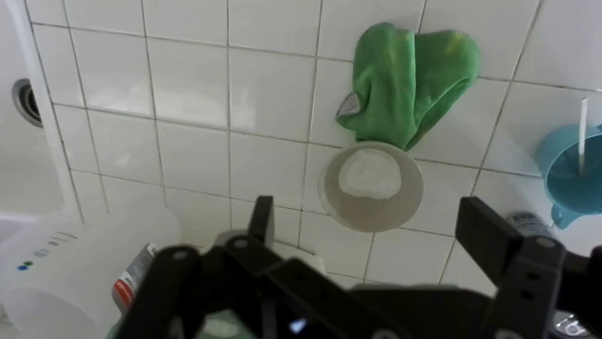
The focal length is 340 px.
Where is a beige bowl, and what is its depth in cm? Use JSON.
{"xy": [368, 214], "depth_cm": 45.6}
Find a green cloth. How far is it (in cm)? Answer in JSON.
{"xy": [415, 69], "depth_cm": 37.6}
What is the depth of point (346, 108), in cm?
43.4
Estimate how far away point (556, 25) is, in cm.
35.8
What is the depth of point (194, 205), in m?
0.56
